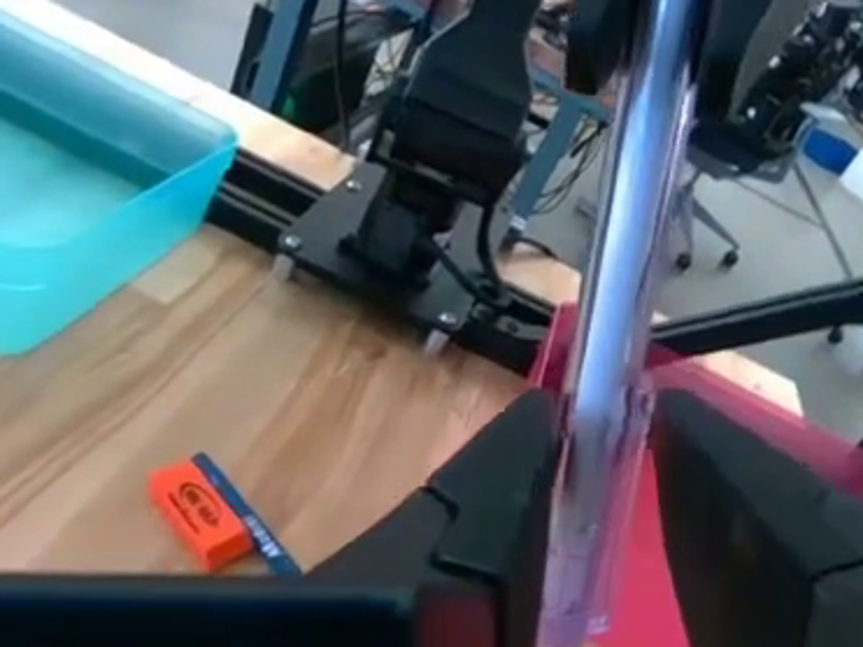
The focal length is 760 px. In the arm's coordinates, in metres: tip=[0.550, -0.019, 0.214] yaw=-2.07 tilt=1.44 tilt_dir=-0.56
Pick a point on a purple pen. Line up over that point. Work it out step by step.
Purple pen: pixel (626, 222)
Going straight down, the gripper lands at: (616, 430)
Error right in the image ~ -0.014 m
Error up in the image ~ 0.000 m
Image right, in the arm's axes = (cos(yaw), sin(yaw)) = (cos(-2.07), sin(-2.07)) = (-0.479, -0.878)
Image up, in the arm's axes = (-sin(yaw), cos(yaw)) = (0.878, -0.479)
Move = error right * image right + error up * image up = -0.014 * (-0.479, -0.878) + 0.000 * (0.878, -0.479) = (0.007, 0.012) m
New position = tip + move = (0.550, -0.019) + (0.007, 0.012) = (0.557, -0.007) m
Distance to move = sqrt(0.007**2 + 0.012**2) = 0.014 m
Already lined up (within 0.02 m)? 0.014 < 0.02, so yes
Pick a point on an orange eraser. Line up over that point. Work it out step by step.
Orange eraser: pixel (215, 517)
Going straight down, the gripper lands at: (616, 430)
Error right in the image ~ -0.067 m
Error up in the image ~ 0.150 m, ignoring height (the point only appears below the landing spot because of the viewpoint)
Image right, in the arm's axes = (cos(yaw), sin(yaw)) = (cos(-2.07), sin(-2.07)) = (-0.479, -0.878)
Image up, in the arm's axes = (-sin(yaw), cos(yaw)) = (0.878, -0.479)
Move = error right * image right + error up * image up = -0.067 * (-0.479, -0.878) + 0.150 * (0.878, -0.479) = (0.164, -0.013) m
New position = tip + move = (0.550, -0.019) + (0.164, -0.013) = (0.714, -0.032) m
Distance to move = sqrt(0.164**2 + (-0.013)**2) = 0.165 m
Already lined up (within 0.02 m)? 0.165 >= 0.02, so no
